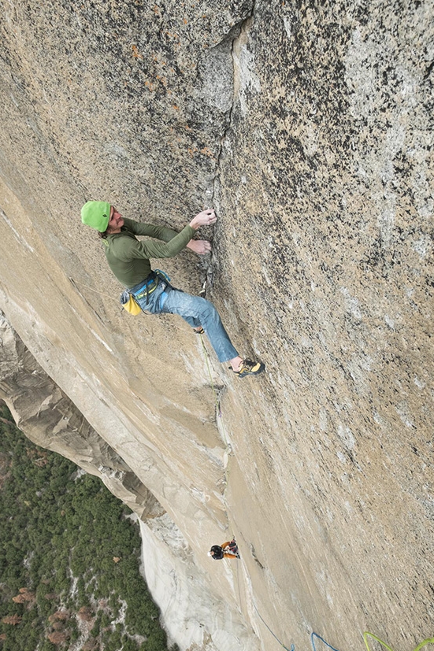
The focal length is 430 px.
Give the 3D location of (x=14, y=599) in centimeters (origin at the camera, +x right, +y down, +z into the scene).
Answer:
(-741, 1003, 1564)

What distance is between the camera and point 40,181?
3825mm

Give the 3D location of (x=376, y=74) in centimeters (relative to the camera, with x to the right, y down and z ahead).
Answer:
(51, -80, 134)

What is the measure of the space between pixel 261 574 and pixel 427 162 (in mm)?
5706

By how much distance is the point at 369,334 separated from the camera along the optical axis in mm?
1806

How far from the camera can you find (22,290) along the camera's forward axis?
693 centimetres

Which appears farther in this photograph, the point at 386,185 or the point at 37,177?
the point at 37,177

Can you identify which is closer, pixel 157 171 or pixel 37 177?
pixel 157 171

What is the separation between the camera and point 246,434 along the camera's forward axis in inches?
169

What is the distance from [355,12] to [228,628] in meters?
13.4

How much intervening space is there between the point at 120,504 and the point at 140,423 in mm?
11077

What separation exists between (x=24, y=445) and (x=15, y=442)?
401mm

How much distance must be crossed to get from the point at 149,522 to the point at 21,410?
186 inches

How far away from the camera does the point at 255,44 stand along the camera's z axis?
1.79 meters

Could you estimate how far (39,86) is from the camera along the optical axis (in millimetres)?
2805

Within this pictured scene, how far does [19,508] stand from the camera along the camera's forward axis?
17.5m

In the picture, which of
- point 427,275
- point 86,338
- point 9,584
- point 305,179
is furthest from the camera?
point 9,584

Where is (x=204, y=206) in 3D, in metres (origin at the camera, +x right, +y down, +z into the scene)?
(-0.08, -0.77, 2.73)

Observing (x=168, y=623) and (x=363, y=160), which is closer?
(x=363, y=160)

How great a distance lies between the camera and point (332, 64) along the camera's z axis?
146 centimetres

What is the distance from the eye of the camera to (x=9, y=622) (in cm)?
1521

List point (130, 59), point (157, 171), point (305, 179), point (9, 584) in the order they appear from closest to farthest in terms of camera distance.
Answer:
point (305, 179) < point (130, 59) < point (157, 171) < point (9, 584)

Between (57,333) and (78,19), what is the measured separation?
18.4 feet
